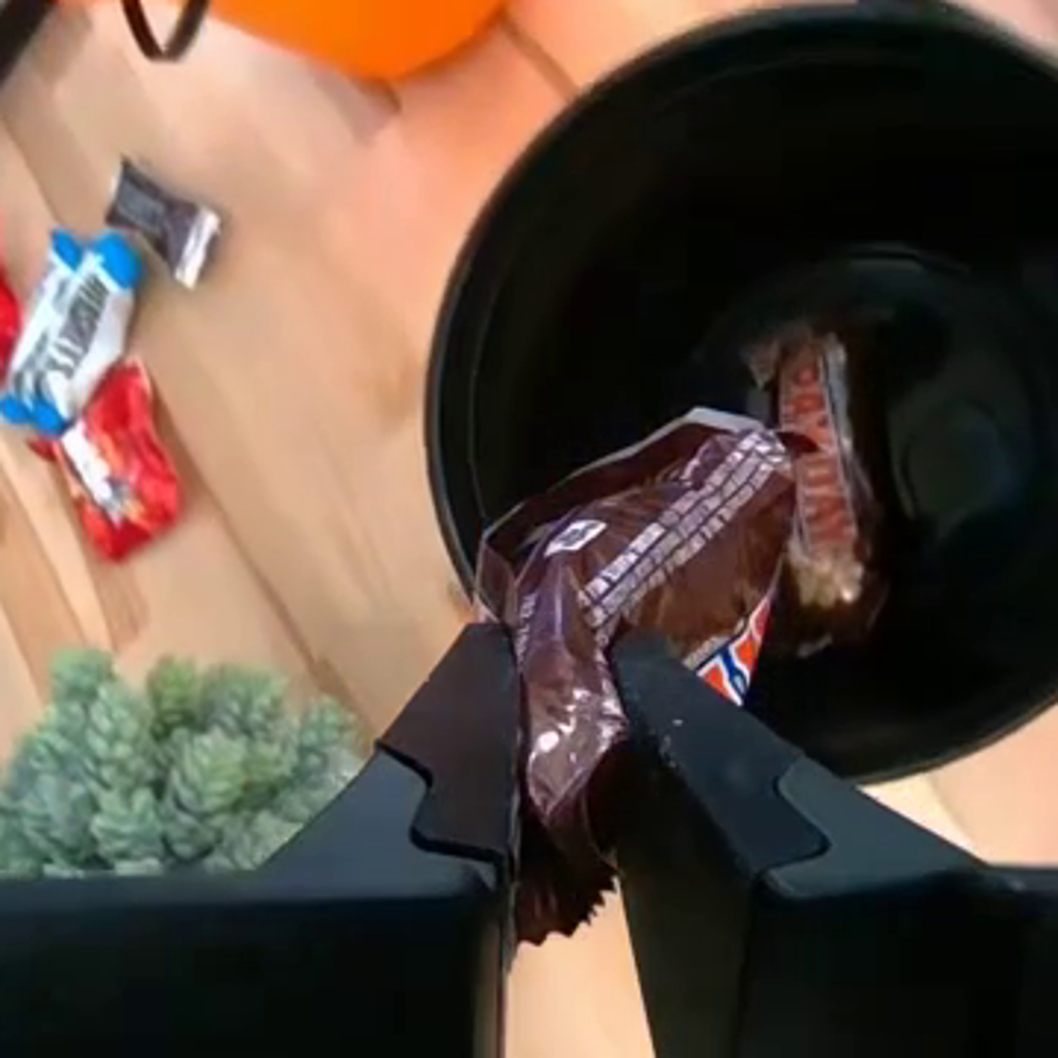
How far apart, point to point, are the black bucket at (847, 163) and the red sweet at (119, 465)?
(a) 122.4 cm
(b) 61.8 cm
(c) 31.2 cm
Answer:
(c)
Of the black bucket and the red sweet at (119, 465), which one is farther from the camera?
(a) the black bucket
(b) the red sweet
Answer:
(b)
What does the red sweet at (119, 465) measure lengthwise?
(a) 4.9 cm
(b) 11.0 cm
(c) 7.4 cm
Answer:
(c)
